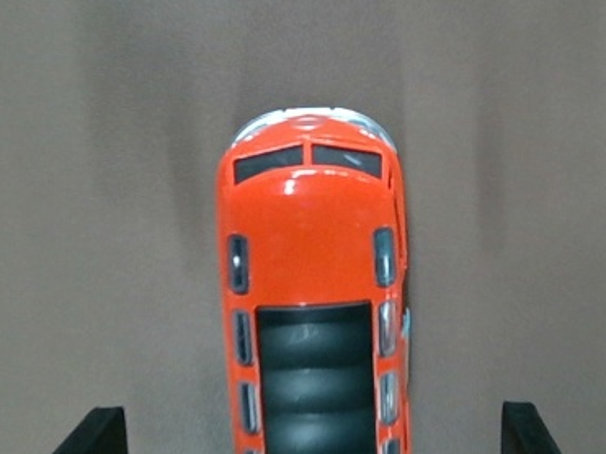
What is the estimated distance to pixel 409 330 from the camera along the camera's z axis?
201 millimetres

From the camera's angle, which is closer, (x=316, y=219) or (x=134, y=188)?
(x=316, y=219)

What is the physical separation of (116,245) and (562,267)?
0.462 ft

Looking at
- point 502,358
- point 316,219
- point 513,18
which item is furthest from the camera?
point 502,358

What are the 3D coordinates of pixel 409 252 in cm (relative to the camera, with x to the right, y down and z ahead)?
(3.4, 0.8, 19.9)

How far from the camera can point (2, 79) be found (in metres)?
0.19

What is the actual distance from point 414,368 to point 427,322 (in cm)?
1.6

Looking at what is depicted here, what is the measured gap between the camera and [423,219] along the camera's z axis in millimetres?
197

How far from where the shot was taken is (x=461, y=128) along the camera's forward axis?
19.0cm

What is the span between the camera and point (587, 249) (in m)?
0.20

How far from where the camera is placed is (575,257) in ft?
0.65

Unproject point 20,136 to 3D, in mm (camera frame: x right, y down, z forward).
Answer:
(-84, -27, 194)

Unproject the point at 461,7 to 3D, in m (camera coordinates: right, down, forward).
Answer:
(0.047, -0.066, 0.182)

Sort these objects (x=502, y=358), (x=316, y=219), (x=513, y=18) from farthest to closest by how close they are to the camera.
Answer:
1. (x=502, y=358)
2. (x=513, y=18)
3. (x=316, y=219)

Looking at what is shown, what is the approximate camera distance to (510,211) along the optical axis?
0.20 m

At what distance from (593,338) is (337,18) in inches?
5.21

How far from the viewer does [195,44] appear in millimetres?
187

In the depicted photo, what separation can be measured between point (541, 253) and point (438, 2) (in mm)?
85

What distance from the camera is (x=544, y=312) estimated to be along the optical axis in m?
0.20

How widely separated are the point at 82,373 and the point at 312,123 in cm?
11.2

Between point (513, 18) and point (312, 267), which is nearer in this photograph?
point (312, 267)

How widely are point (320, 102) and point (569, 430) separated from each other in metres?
0.14

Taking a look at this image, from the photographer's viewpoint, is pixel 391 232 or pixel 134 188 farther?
pixel 134 188
